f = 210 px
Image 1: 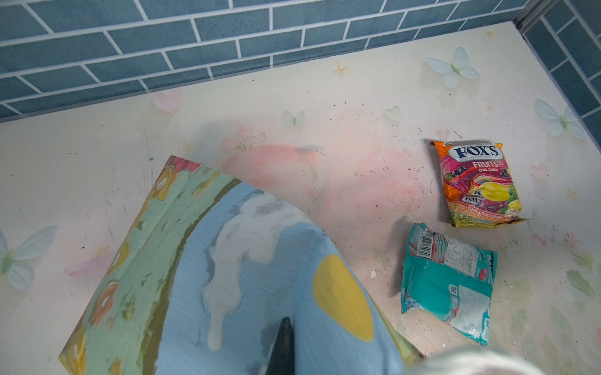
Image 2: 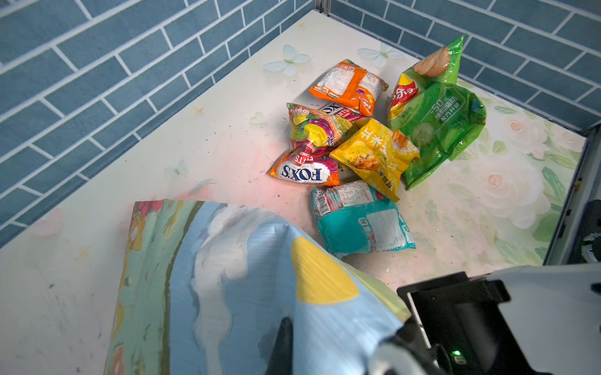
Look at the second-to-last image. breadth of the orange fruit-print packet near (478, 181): 11.2 centimeters.
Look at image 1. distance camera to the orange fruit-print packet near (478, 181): 34.5 centimeters.
